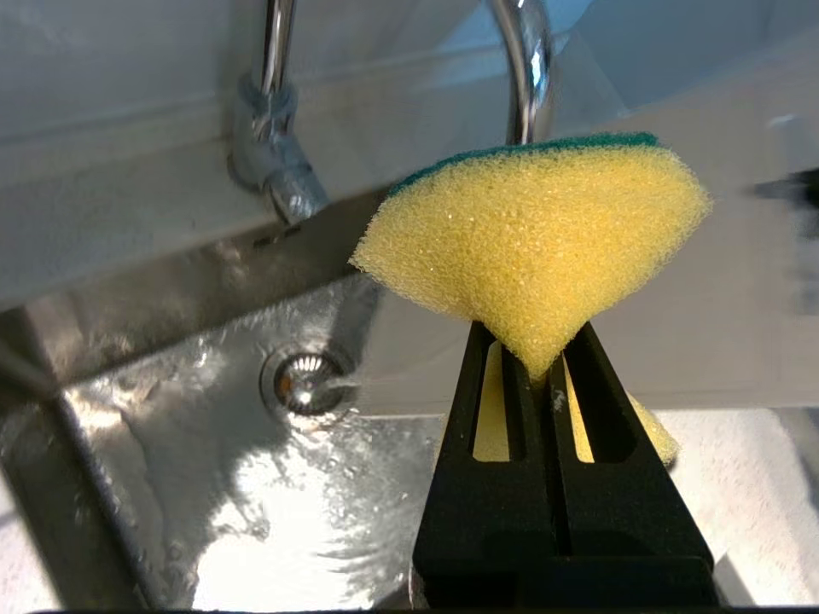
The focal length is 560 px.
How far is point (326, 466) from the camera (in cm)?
62.3
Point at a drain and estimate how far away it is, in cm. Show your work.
Location: (304, 389)
Edges: (303, 415), (308, 352)
Size in pixels = √((308 − 303)² + (415 − 352)²) = 63 px
Actual size ≈ 7.3 cm
Distance = focal length × actual size / size in pixels = 560 × 7.3 / 63 = 64.9 cm
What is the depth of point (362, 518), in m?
0.620
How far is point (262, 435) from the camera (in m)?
0.603
